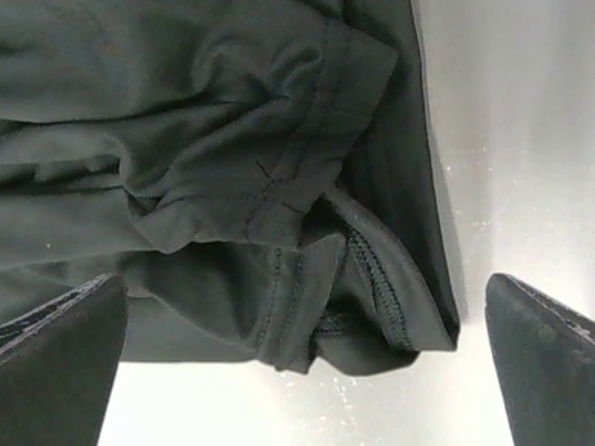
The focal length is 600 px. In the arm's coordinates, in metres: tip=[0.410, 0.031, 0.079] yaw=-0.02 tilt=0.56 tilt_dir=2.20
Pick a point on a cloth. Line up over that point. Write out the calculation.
Cloth: at (138, 71)
Where the gripper would land: (343, 234)
Error right in the image: about -0.066 m
Error up in the image: about 0.041 m
Image right, in the arm's axes = (cos(yaw), sin(yaw)) = (cos(-0.02), sin(-0.02)) = (1.000, -0.020)
Image up, in the arm's axes = (-sin(yaw), cos(yaw)) = (0.020, 1.000)
Move = error right * image right + error up * image up = -0.066 * (1.000, -0.020) + 0.041 * (0.020, 1.000) = (-0.065, 0.042) m
New position = tip + move = (0.410, 0.031) + (-0.065, 0.042) = (0.345, 0.073) m
Distance to move = sqrt((-0.065)^2 + 0.042^2) = 0.077 m
Lined up before the move (within 0.02 m)? 0.077 >= 0.02, so no
